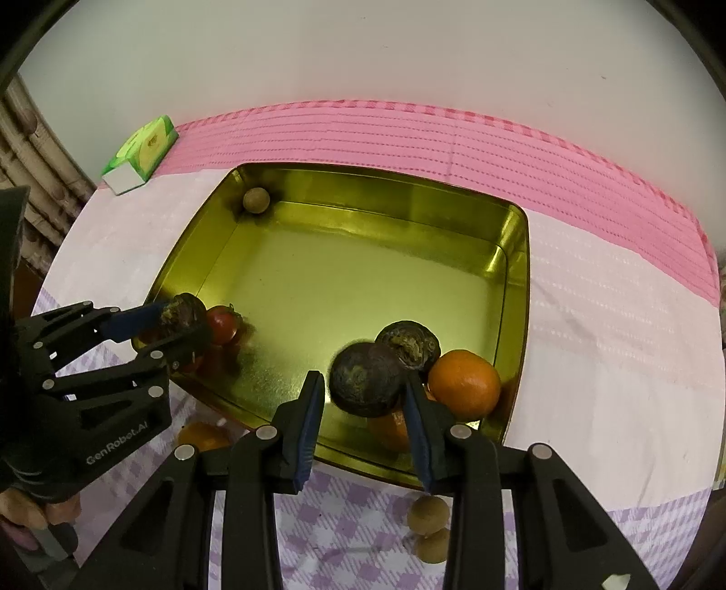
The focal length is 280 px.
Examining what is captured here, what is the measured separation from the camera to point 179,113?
1.186ft

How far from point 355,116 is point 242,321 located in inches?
11.07

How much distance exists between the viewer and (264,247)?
224 mm

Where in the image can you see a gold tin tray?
(517, 282)

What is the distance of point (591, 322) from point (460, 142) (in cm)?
22.5

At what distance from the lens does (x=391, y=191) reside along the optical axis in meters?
0.192

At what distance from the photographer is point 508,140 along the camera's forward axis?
9.89 inches

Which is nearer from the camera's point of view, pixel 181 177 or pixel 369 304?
pixel 369 304

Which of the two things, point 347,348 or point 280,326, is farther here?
point 280,326

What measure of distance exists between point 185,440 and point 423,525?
5.88 inches

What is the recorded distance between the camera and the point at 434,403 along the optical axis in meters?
0.092

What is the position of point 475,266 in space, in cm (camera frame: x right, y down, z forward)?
(8.5, -3.2, 19.6)

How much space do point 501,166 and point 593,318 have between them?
17.6 centimetres

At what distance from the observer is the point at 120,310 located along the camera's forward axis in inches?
5.11

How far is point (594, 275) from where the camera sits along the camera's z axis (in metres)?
0.180

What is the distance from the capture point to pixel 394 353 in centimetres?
11.5

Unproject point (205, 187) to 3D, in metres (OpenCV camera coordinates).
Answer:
(-0.186, -0.145, 0.276)

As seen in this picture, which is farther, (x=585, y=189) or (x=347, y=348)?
(x=585, y=189)
